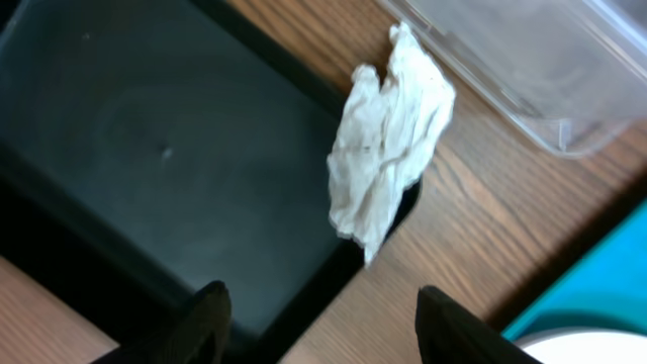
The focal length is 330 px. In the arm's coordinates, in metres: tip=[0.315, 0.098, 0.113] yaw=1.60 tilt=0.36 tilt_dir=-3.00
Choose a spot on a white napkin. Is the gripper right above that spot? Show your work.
White napkin: pixel (387, 157)
Where the gripper would land: (331, 218)
Gap right in the image ≈ 0.028 m
Gap up in the image ≈ 0.040 m
Image right, in the arm's axes = (cos(yaw), sin(yaw)) = (cos(1.60), sin(1.60)) = (-0.029, 1.000)
Image up, in the arm's axes = (-sin(yaw), cos(yaw)) = (-1.000, -0.029)
Move = gap right · image right + gap up · image up = 0.028 · (-0.029, 1.000) + 0.040 · (-1.000, -0.029) = (-0.041, 0.027) m
New position = tip + move = (0.315, 0.098) + (-0.041, 0.027) = (0.274, 0.125) m
Distance to move = √((-0.041)² + 0.027²) = 0.049 m
Lined up (within 0.02 m)? 0.049 ≥ 0.02, so no
